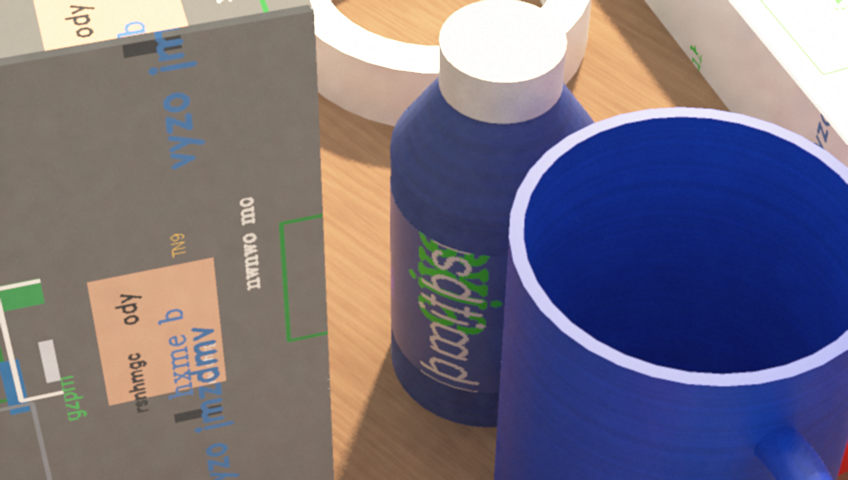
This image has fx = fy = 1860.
[INFO] distance camera to point (143, 417): 347 mm
[INFO] the bottle @ (469, 198) depth (from camera): 445 mm
[INFO] point (142, 323) z-depth: 329 mm
[INFO] point (559, 155) camera range: 412 mm
[INFO] point (251, 156) distance to camera: 308 mm
